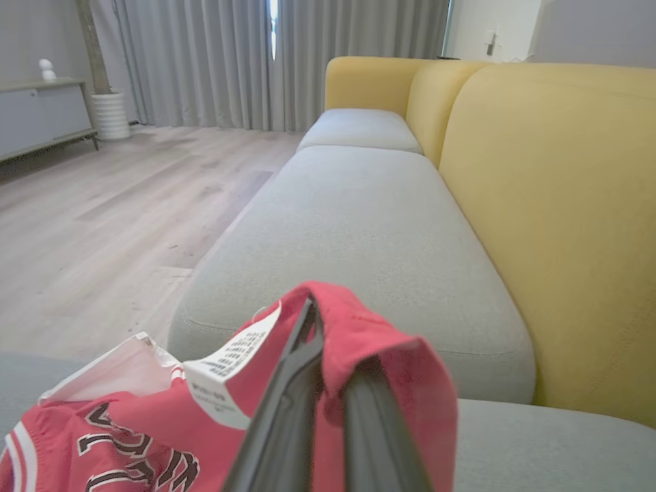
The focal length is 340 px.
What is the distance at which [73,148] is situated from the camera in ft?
8.66

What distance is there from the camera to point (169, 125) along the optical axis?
11.641ft

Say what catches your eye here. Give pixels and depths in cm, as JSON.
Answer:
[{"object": "sofa", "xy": [360, 204], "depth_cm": 81.4}]

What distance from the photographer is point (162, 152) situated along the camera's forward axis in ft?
8.50

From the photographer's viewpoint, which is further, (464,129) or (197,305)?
(464,129)

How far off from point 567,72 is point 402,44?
2.75m

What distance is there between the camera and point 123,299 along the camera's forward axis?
3.422ft

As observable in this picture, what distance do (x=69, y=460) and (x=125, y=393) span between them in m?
0.06

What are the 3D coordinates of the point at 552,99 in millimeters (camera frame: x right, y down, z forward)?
(411, -268, 630)

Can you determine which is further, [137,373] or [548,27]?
[548,27]

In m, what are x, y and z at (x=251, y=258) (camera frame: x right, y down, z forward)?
(-0.136, 0.023, 0.598)

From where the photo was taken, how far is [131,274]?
1169mm

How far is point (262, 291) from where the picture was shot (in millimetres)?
520

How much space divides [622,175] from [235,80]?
11.415 ft

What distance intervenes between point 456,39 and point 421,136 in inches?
55.38

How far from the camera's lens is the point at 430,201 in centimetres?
89.1

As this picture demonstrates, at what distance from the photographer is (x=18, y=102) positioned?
6.366ft

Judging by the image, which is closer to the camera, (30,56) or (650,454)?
(650,454)
